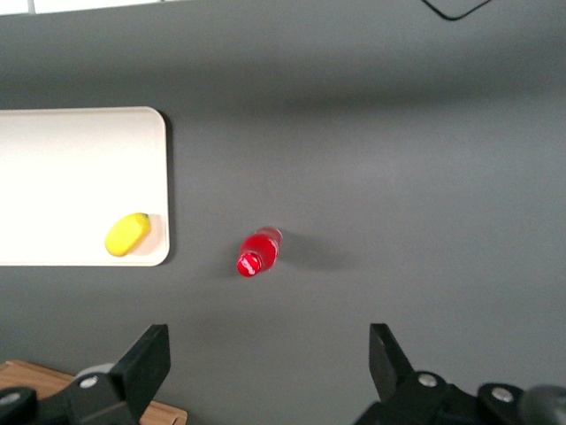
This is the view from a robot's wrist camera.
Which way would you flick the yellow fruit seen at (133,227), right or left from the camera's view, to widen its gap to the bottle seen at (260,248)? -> left
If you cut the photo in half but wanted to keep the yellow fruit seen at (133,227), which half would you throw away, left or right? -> right
